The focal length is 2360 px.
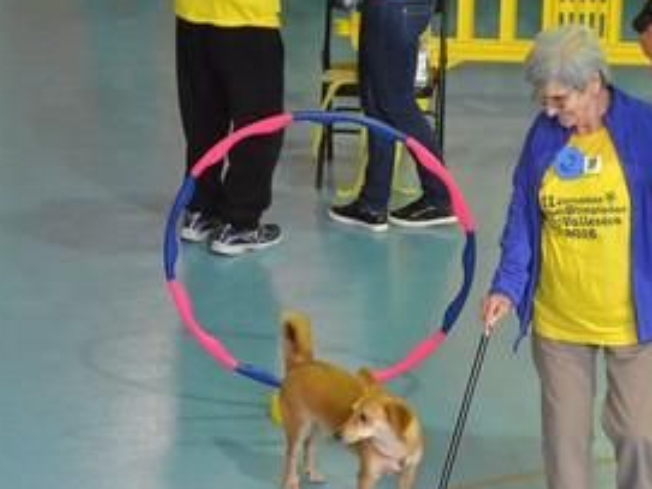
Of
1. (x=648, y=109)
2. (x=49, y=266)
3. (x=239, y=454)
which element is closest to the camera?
(x=648, y=109)

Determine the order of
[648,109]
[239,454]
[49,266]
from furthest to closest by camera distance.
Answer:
1. [49,266]
2. [239,454]
3. [648,109]

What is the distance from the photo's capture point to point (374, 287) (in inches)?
418

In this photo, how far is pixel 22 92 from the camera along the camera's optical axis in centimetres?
1343

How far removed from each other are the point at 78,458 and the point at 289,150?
3.86 m

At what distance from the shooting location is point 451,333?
10155mm

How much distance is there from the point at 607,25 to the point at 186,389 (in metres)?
5.44

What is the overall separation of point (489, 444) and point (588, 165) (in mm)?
1866

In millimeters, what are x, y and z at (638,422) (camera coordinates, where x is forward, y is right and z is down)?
(7909, 1054, 600)

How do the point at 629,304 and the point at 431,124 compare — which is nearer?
the point at 629,304

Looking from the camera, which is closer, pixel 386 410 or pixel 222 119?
pixel 386 410

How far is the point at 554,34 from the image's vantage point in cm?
743

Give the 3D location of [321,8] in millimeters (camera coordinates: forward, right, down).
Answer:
(15410, -31, -1539)

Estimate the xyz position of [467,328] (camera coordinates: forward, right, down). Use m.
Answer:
(10.22, 0.62, 0.37)

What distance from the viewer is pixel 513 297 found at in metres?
7.71

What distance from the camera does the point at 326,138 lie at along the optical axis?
1200cm

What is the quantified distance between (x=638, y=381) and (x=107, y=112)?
5889 mm

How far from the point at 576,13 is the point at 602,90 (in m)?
6.78

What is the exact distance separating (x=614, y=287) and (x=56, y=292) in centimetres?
360

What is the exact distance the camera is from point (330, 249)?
11.1 metres

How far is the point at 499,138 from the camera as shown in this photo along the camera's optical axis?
1274cm

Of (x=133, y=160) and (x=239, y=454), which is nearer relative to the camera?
(x=239, y=454)

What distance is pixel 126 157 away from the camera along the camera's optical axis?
12392mm
